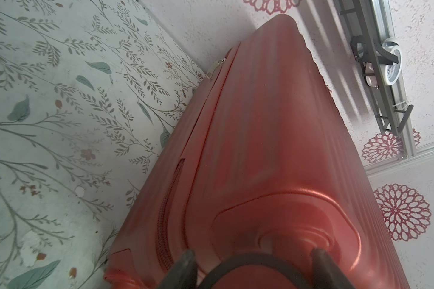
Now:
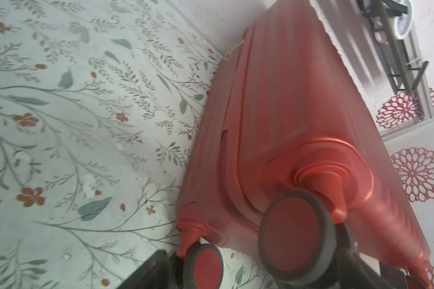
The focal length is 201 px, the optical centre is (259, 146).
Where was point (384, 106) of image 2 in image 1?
[369, 141]
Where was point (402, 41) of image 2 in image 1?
[391, 86]
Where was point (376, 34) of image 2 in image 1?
[367, 78]
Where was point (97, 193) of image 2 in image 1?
[39, 257]
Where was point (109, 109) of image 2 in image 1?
[73, 145]
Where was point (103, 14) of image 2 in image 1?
[81, 33]
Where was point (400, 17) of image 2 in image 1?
[390, 65]
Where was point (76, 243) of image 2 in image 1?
out of view
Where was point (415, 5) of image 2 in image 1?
[403, 53]
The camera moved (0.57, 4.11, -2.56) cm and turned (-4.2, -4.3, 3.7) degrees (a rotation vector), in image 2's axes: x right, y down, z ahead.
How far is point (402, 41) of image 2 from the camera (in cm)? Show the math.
Same point in image 1: (391, 86)
Lens distortion: small, but non-square pixels can throw off triangulation
Depth ≈ 49.3 cm
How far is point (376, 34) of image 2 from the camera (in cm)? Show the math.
Same point in image 1: (367, 78)
Lens distortion: small, but non-square pixels can throw off triangulation
Depth ≈ 47.0 cm
